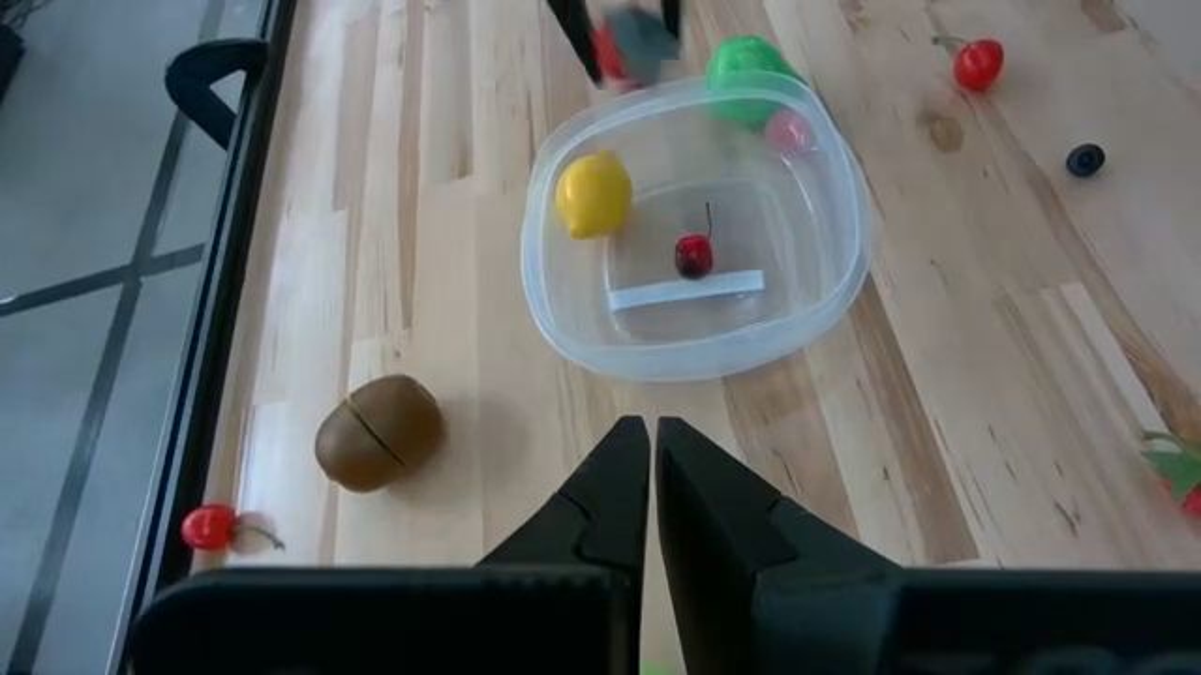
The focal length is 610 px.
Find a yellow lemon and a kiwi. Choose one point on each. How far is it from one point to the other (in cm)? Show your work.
Yellow lemon: pixel (593, 190), depth ≈ 33.9 cm
Kiwi: pixel (381, 430), depth ≈ 29.9 cm
Difference across the image ≈ 16.5 cm
Depth difference = 33.9 - 29.9 = 4.0 cm
Distance = sqrt(difference across the image^2 + depth difference^2) = sqrt(16.5^2 + 4.0^2) = 17.0 cm
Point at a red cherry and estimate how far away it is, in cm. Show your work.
Position in the image: (982, 55)
Edge pixels: (978, 40), (978, 90)
Span in the image = 90 - 40 = 50 px
Actual span ≈ 2.8 cm
Distance = focal length * actual span / span in the image = 610 * 2.8 / 50 = 34.2 cm
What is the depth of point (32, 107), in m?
2.861
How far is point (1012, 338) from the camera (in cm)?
28.8
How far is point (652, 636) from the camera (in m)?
0.274
